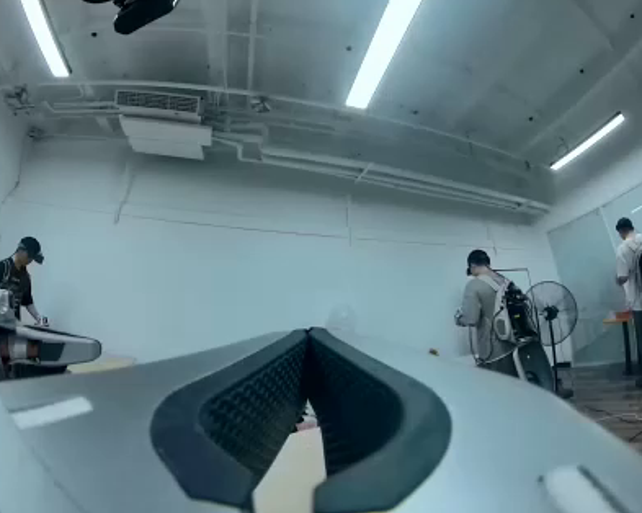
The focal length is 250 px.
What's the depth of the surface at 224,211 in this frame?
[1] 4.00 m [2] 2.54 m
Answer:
2
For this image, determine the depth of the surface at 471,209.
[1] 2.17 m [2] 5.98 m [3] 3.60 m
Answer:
3
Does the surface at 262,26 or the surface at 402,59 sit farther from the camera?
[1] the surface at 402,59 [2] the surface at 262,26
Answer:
1
